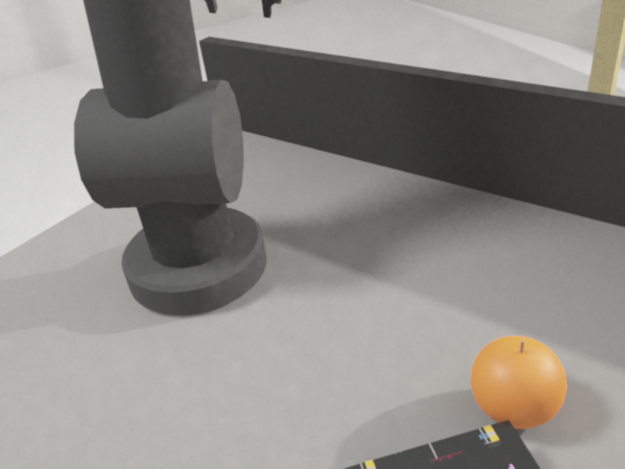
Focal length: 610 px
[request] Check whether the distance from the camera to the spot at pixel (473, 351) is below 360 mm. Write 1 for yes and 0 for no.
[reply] 0
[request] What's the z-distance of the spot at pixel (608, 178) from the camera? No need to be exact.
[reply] 578 mm
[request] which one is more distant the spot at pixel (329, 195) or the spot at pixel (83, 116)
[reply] the spot at pixel (329, 195)
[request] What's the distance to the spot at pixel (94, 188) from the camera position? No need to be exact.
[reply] 499 mm
